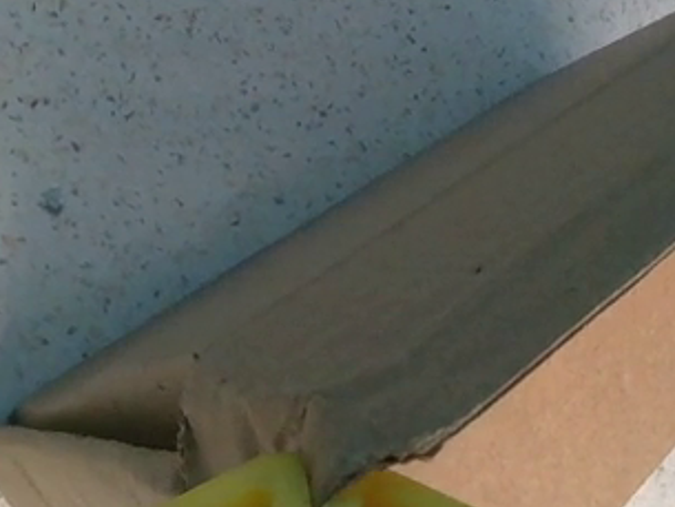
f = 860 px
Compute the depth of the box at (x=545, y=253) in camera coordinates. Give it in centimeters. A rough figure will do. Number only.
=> 13
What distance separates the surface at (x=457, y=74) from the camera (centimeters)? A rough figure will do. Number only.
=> 37
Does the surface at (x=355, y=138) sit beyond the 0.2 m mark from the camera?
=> yes
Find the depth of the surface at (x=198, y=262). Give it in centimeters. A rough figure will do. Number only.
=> 29
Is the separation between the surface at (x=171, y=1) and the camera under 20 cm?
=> no
